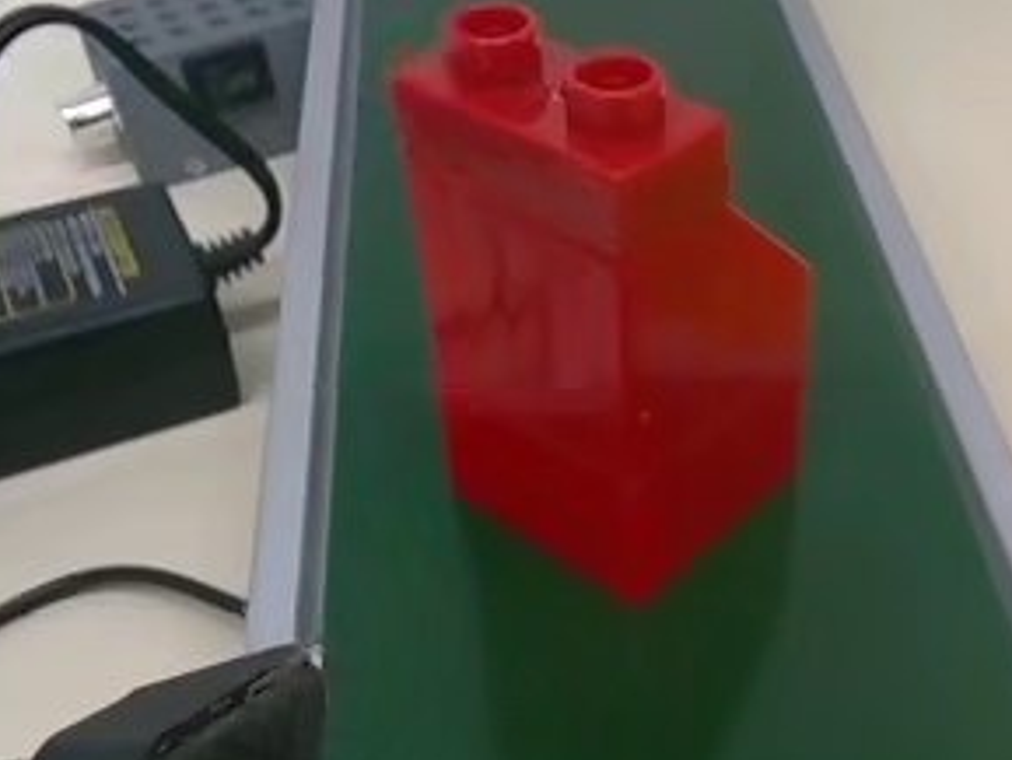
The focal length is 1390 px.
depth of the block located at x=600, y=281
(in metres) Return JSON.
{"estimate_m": 0.143}
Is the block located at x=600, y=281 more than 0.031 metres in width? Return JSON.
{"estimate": true}
